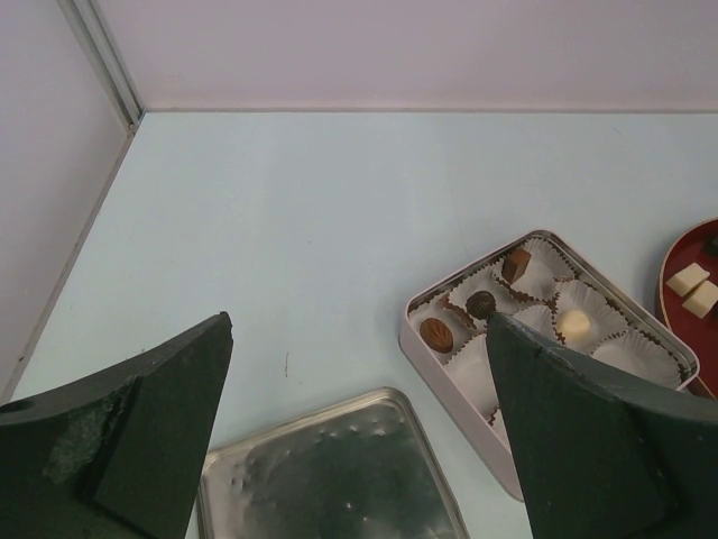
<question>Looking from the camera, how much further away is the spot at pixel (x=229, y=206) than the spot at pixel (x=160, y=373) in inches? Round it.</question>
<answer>Along the optical axis, the spot at pixel (x=229, y=206) is offset behind the spot at pixel (x=160, y=373) by 17 inches.</answer>
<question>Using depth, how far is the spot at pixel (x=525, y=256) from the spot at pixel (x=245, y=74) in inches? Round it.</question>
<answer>The segment joining the spot at pixel (x=525, y=256) and the spot at pixel (x=245, y=74) has a length of 18 inches.</answer>
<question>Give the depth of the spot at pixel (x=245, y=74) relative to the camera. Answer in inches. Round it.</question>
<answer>Along the camera's viewing axis, the spot at pixel (x=245, y=74) is 24 inches out.</answer>
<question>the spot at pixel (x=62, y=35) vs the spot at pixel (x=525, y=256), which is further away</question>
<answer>Checking the spot at pixel (x=62, y=35) against the spot at pixel (x=525, y=256), the farther from the camera turns out to be the spot at pixel (x=62, y=35).</answer>
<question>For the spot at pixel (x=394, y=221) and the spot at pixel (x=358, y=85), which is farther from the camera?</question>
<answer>In terms of distance to the camera, between the spot at pixel (x=394, y=221) and the spot at pixel (x=358, y=85) the larger belongs to the spot at pixel (x=358, y=85).</answer>
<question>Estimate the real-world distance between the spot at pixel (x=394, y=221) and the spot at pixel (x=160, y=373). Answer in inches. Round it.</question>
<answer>The distance of the spot at pixel (x=394, y=221) from the spot at pixel (x=160, y=373) is about 17 inches.</answer>
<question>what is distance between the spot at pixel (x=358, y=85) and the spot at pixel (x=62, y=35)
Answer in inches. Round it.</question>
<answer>The distance of the spot at pixel (x=358, y=85) from the spot at pixel (x=62, y=35) is about 14 inches.</answer>
